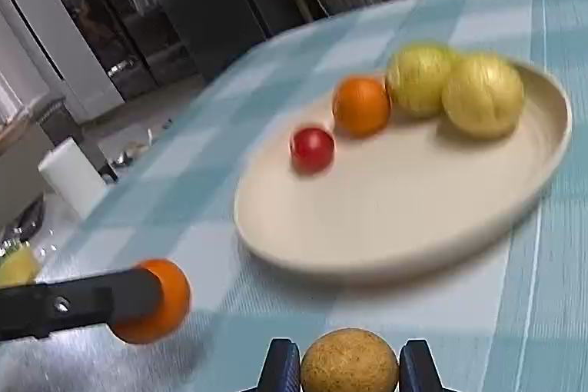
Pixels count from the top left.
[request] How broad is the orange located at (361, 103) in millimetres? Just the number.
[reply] 39
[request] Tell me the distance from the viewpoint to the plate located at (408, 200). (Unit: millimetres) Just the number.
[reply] 261
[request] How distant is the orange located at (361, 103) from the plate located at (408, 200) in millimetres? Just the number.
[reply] 84
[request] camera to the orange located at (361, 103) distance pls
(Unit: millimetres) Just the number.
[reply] 304
